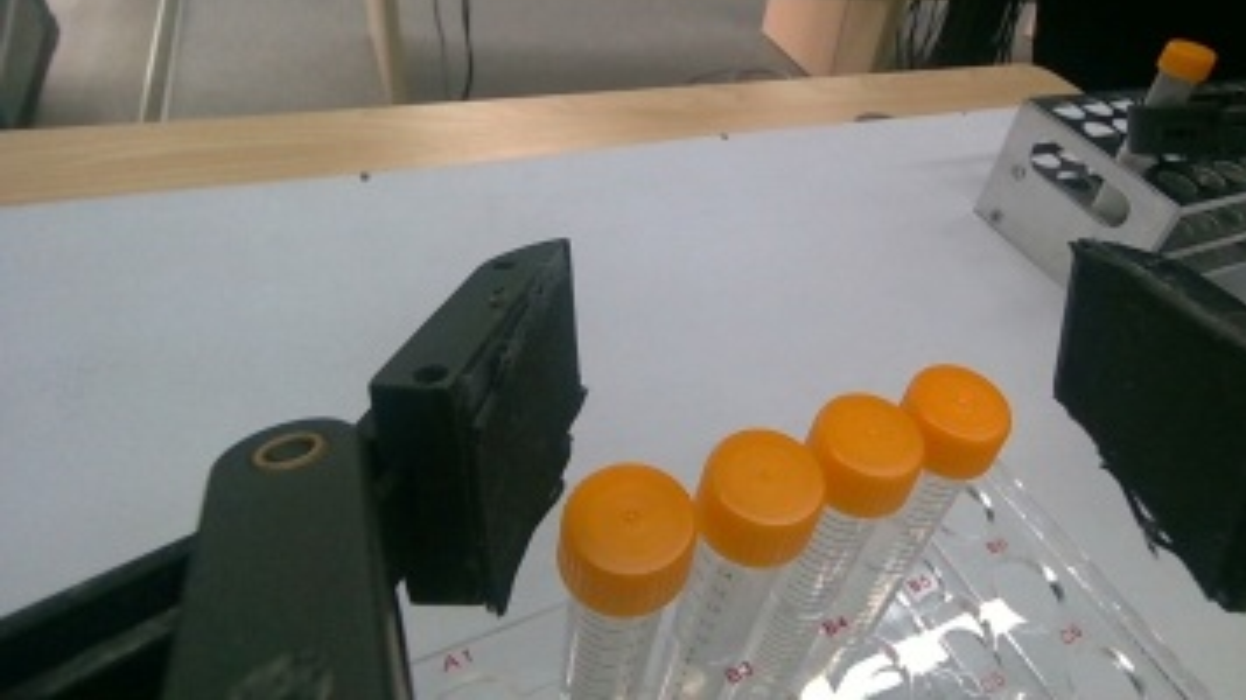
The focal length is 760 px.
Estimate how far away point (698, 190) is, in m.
0.41
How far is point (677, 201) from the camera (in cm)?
40.0
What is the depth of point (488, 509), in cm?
7.3
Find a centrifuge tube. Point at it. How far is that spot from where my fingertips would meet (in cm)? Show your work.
Where the fingertips would meet: at (808, 293), depth ≈ 11.2 cm
Centrifuge tube: at (624, 547), depth ≈ 11.2 cm
Forward = object depth - fingertip depth = 11.2 - 11.2 = 0.0 cm
Right of the fingertips ≈ -2.7 cm
Down from the fingertips ≈ 3.7 cm
Total distance = √(forward² + right² + down²) = √(0.0² + (-2.7)² + 3.7²) = 4.6 cm
